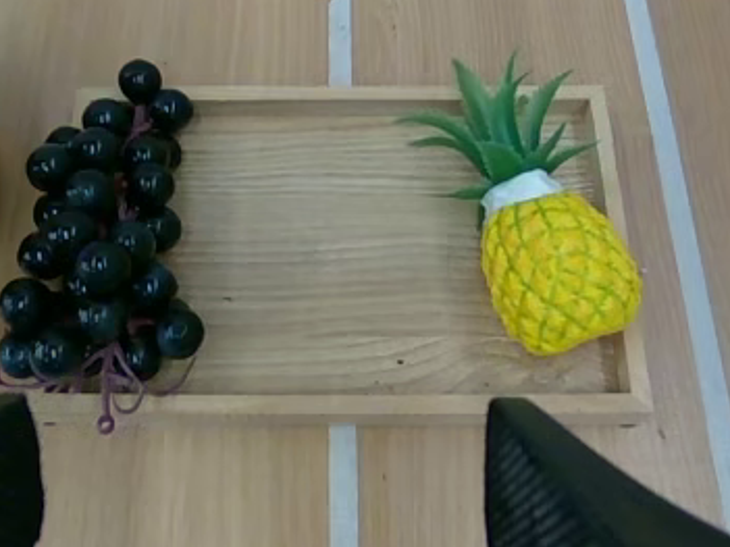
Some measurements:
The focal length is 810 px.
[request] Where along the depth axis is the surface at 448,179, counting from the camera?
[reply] 39.1 centimetres
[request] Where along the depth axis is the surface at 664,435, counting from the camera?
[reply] 35.7 centimetres
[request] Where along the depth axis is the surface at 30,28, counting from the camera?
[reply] 43.4 centimetres
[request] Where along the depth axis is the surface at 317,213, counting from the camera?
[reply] 38.5 centimetres
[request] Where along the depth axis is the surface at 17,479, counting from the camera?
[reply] 11.2 centimetres
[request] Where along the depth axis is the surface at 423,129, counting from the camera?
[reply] 40.1 centimetres
